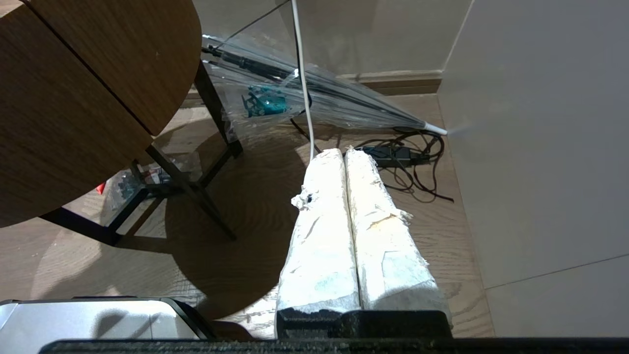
Find the depth of point 516,153. (in millimeters) Format: JSON
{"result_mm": 496}
I'm wondering how far point 233,118 is from point 417,166. (in millimeters) Format: JSON
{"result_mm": 442}
Is point 615,305 further back in the scene than point 228,54? Format: JSON
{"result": false}
So which is further, point 417,166 or point 617,317? Format: JSON
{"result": "point 417,166"}
Hey, which is nearer the camera, point 185,19 or point 233,118? Format: JSON
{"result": "point 185,19"}
How distant is point 516,153 from point 617,317? (in millimeters) Format: JSON
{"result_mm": 249}
